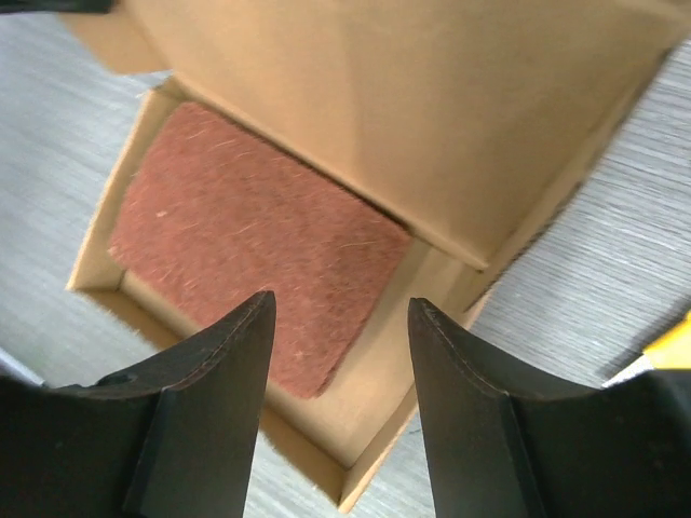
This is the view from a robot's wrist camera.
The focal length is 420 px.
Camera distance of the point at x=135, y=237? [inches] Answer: 9 inches.
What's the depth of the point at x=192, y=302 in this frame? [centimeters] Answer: 22 centimeters.
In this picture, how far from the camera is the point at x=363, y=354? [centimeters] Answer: 23 centimeters.
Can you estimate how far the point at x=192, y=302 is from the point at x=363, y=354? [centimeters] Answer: 9 centimeters.
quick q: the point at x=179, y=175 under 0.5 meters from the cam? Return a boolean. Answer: True
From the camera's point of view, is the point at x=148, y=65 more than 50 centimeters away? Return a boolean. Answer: False
